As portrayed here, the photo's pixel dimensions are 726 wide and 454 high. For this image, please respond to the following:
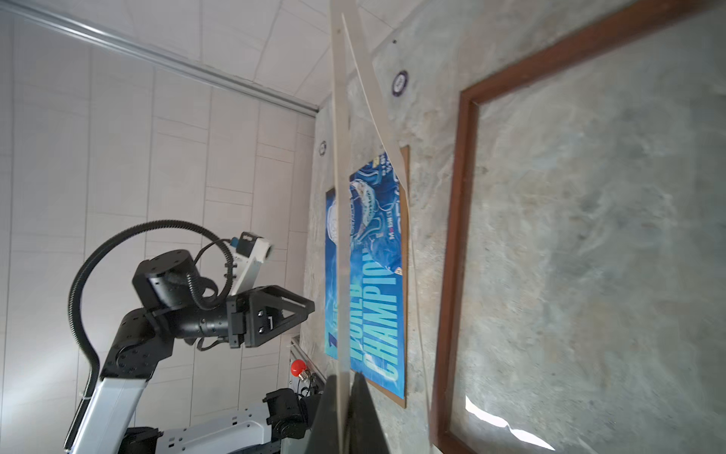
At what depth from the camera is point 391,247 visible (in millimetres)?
457

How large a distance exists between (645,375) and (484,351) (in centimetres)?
12.9

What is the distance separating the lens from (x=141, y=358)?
350mm

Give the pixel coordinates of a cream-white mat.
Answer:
[341,197]

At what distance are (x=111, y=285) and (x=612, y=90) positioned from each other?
0.982 metres

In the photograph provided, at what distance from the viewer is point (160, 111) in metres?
0.685

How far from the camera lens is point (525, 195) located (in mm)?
273

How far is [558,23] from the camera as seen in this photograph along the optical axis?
0.257 m

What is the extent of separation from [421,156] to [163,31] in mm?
662

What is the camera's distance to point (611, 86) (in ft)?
0.722

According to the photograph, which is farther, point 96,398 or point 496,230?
point 96,398

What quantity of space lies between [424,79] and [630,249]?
34.5 cm

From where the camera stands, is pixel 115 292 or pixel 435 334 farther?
pixel 115 292

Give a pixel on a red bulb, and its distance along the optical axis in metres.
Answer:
[298, 367], 0.733 metres

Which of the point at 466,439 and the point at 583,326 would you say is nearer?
the point at 583,326

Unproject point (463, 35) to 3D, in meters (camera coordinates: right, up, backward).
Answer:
(0.157, 0.273, -0.355)

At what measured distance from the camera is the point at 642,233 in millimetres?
199

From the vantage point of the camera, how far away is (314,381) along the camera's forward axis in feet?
2.252

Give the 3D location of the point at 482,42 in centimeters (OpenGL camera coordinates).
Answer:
(17.0, 24.3, -32.8)
